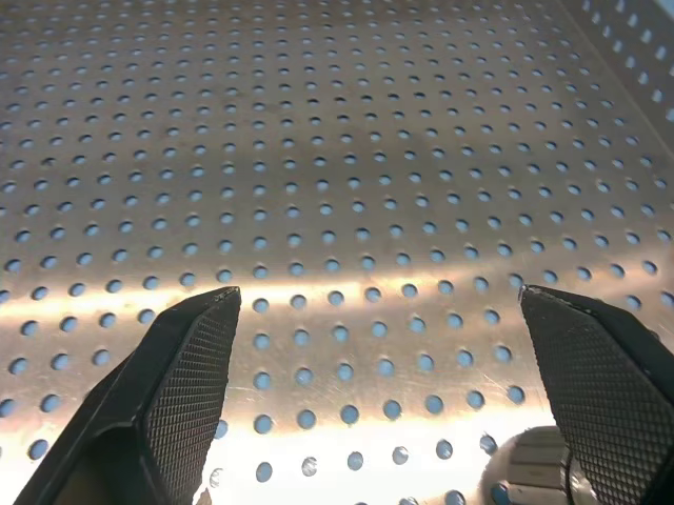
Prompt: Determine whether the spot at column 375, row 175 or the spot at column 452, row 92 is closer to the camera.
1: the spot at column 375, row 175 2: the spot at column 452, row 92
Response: 1

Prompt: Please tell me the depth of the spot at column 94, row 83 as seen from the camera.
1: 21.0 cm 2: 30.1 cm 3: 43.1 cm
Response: 2

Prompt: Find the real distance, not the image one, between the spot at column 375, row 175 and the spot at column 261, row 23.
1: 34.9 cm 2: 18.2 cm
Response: 2

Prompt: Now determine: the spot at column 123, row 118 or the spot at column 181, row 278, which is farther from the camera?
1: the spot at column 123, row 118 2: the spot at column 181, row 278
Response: 1

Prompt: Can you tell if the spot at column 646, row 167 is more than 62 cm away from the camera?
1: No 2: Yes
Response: 1

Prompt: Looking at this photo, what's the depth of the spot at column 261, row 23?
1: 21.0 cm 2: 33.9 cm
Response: 2

